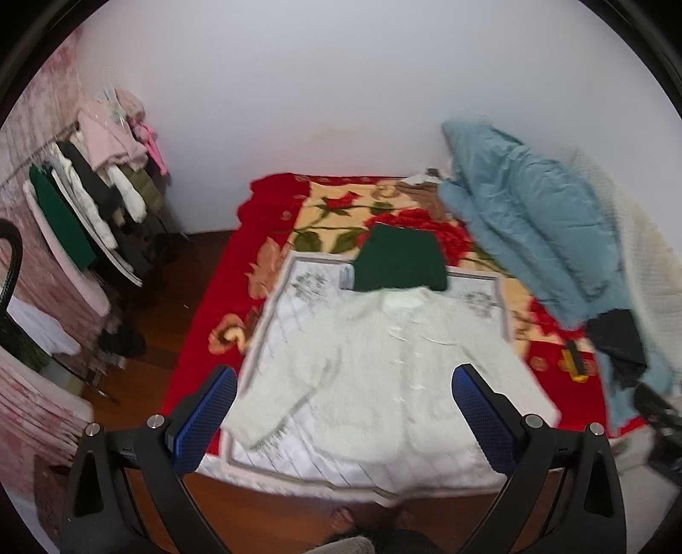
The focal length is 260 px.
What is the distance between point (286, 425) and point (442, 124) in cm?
146.7

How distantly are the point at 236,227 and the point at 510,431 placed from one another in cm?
194.0

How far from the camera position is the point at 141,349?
3.937 ft

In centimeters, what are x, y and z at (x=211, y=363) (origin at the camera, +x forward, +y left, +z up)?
(72.2, 42.0, -23.9)

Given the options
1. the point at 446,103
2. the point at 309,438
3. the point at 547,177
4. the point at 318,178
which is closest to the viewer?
the point at 309,438

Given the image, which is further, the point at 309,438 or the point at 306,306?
the point at 306,306

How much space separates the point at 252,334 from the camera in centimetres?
79.4

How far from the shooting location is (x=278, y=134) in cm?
121.1

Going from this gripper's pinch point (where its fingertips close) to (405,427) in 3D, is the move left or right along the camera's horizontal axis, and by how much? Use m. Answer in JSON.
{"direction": "right", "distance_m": 0.155}

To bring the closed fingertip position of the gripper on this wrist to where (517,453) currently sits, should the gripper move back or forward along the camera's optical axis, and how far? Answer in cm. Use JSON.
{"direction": "back", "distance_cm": 7.3}

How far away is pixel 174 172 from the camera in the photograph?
1.36 m

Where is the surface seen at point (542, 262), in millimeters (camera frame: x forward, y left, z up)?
(771, -749, 98)

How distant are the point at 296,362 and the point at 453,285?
23.78 inches

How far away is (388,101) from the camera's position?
1.03 meters

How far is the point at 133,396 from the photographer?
3.373 ft

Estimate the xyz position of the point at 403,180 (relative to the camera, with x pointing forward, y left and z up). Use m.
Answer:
(1.300, -0.320, 0.581)

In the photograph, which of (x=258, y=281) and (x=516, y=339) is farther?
(x=258, y=281)

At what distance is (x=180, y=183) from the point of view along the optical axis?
1.43 metres

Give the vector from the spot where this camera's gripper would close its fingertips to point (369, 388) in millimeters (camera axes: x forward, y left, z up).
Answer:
(545, -70, -239)

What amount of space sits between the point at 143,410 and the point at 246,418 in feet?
3.16

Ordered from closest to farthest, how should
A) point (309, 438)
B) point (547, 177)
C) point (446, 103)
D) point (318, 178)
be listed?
1. point (309, 438)
2. point (547, 177)
3. point (446, 103)
4. point (318, 178)

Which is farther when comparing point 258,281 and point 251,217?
point 251,217

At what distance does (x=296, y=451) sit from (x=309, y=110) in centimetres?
143.5

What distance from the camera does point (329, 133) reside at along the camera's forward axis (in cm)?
120.4

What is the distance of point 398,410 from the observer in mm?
618

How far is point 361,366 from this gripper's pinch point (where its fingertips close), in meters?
0.62

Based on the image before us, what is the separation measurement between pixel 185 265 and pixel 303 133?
1.19 m
